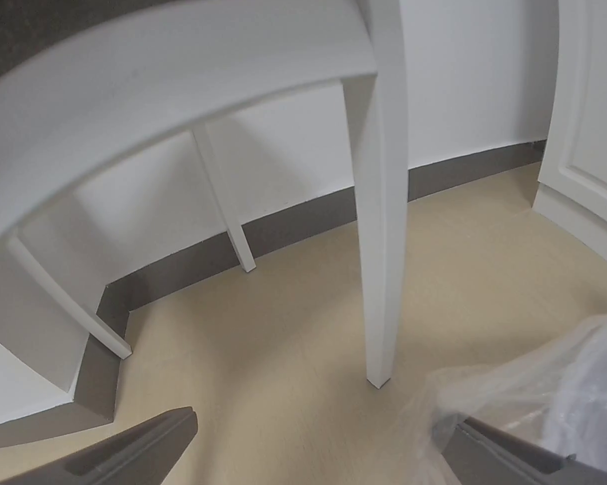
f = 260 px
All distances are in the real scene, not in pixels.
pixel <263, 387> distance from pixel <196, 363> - 14.0 centimetres
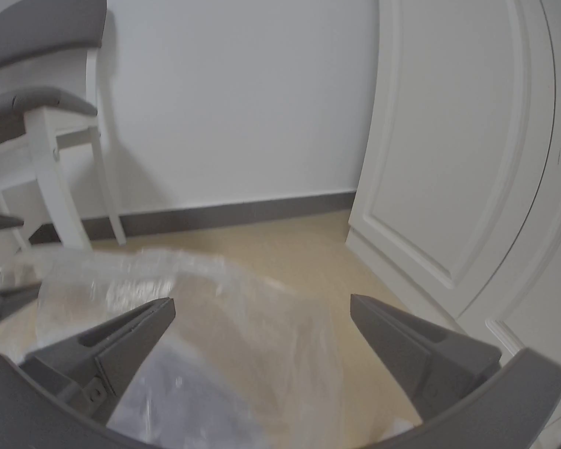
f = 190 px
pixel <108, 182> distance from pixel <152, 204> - 15.7 centimetres
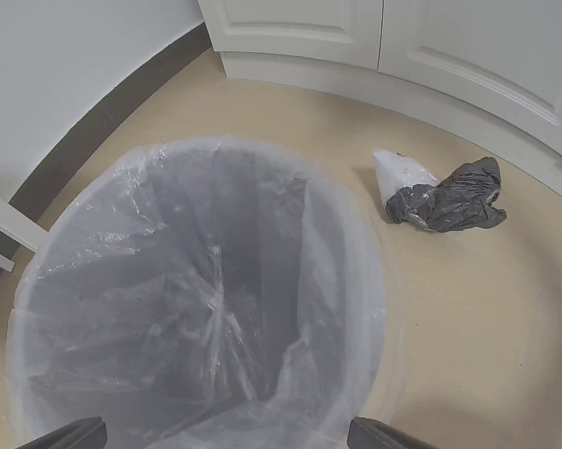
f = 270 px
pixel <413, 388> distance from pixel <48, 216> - 80.6 centimetres
